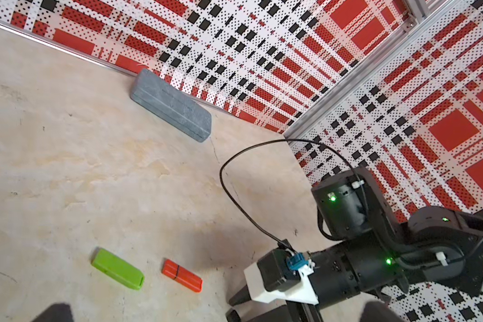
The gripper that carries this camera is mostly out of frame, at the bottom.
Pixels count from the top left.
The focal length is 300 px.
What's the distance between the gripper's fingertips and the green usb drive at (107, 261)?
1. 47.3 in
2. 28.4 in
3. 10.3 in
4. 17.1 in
3
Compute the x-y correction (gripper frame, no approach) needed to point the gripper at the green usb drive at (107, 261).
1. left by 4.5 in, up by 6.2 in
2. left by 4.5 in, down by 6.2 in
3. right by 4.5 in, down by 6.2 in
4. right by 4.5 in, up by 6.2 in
2
